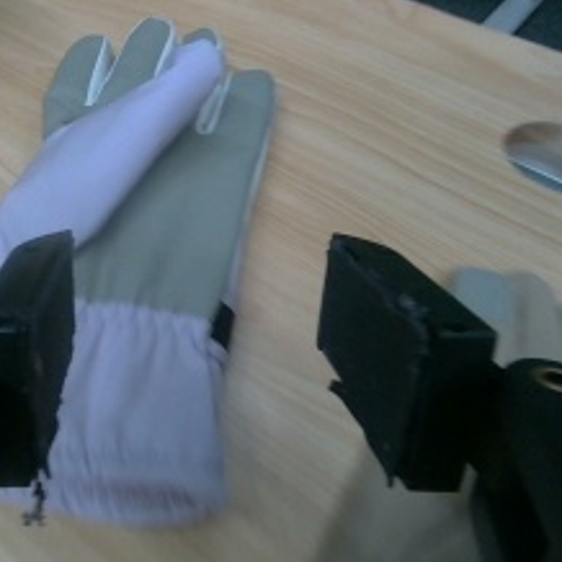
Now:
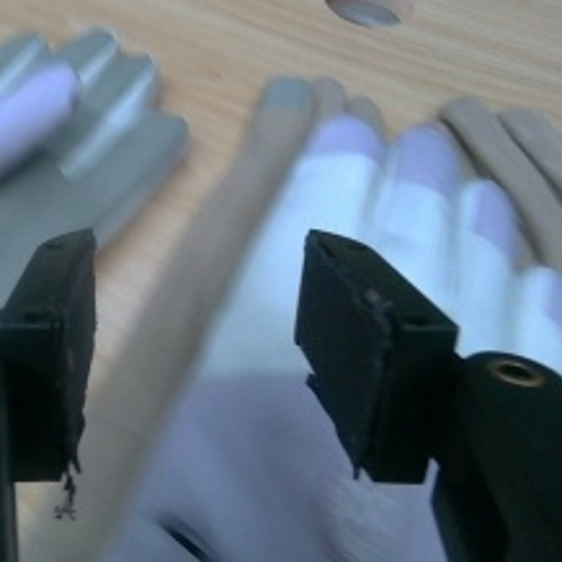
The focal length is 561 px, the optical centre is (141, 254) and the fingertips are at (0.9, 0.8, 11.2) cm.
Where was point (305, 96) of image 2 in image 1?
[507, 299]
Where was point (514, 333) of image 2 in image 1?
out of view
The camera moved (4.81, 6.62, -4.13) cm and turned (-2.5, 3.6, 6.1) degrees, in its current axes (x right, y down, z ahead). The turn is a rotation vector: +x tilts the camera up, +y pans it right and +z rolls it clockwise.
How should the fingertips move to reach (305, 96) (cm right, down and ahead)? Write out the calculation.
Match in image 1: (507, 299)
Lens distortion: small
With the camera's turn undone = (507, 299) rotated by (2.5, -3.6, -6.1) degrees = (460, 237)
Parallax in x = 460 - 305 = 155 px
Pixels from centre = 460 - 141 = 319 px
Depth = (focal length * move right - pixels from centre * move ahead) / parallax = (561 * 4.81 - 319 * (-4.13)) / 155 = (2698.41 - (-1317.47)) / 155 = 4015.88 / 155 = 25.9 cm
Right of the camera = (x - centre x) * depth / focal length = (305 - 141) * 25.9 / 561 = 7.6 cm
Down from the camera = (y - centre y) * depth / focal length = (96 - 254) * 25.9 / 561 = -7.3 cm
Offset = (right, down, depth) - fingertips = (7.6, -7.3, 25.9) - (0.9, 0.8, 11.2) = (6.7, -8.1, 14.7) cm
Between the fingers? no
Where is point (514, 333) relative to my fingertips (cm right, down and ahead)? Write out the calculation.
Match in image 1: out of view, so can't triangulate
Estimated depth ~ 17.3 cm
Right of the camera = (x - centre x) * depth / focal length = (514 - 141) * 17.3 / 561 = 11.5 cm
Down from the camera = (y - centre y) * depth / focal length = (333 - 254) * 17.3 / 561 = 2.4 cm
Offset = (right, down, depth) - fingertips = (11.5, 2.4, 17.3) - (0.9, 0.8, 11.2) = (10.6, 1.6, 6.1) cm
Between the fingers? no
